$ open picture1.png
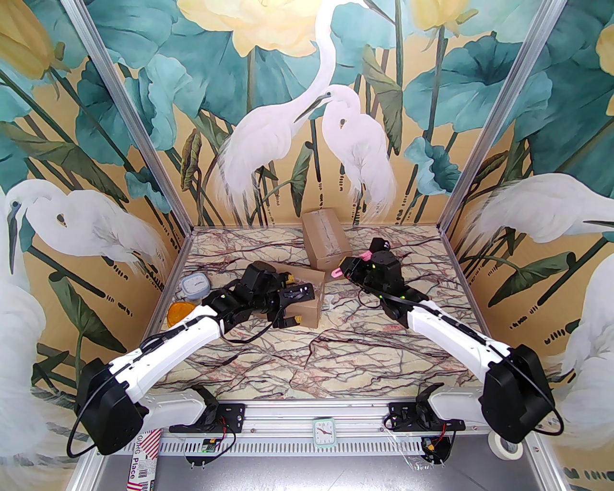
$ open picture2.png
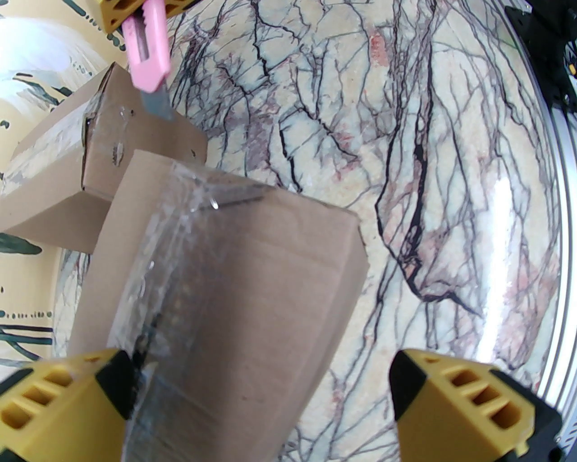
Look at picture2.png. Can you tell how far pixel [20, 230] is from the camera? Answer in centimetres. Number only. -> 26.1
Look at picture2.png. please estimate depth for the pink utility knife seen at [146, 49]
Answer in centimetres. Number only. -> 12.1
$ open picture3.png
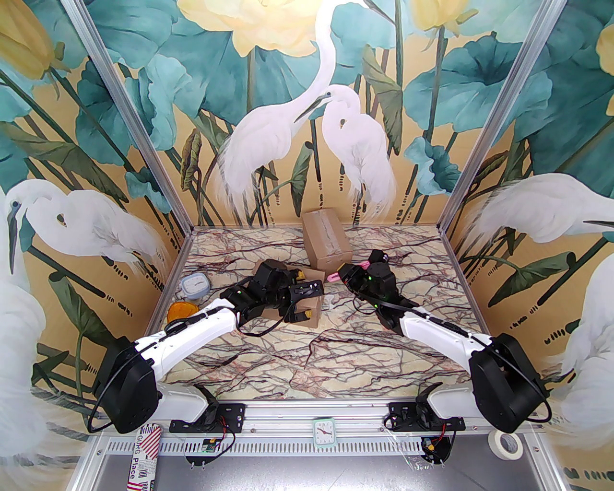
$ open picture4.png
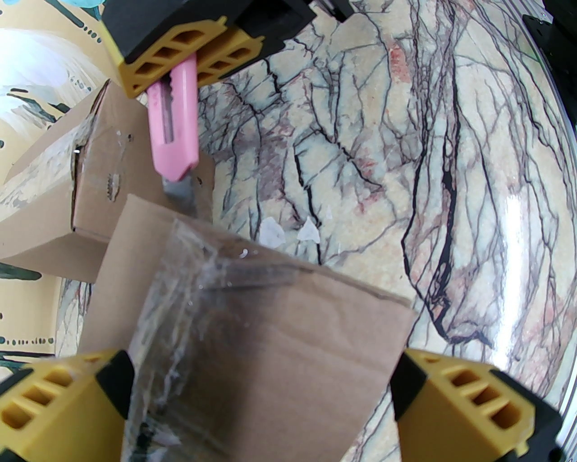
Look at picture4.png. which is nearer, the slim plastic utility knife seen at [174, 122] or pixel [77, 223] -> slim plastic utility knife seen at [174, 122]
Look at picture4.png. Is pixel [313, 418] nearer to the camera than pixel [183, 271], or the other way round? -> pixel [313, 418]
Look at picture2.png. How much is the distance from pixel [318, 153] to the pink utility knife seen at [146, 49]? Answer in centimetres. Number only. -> 21.2
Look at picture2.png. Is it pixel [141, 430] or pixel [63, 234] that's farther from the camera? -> pixel [63, 234]
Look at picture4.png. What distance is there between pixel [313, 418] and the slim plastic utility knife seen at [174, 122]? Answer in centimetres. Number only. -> 11.9
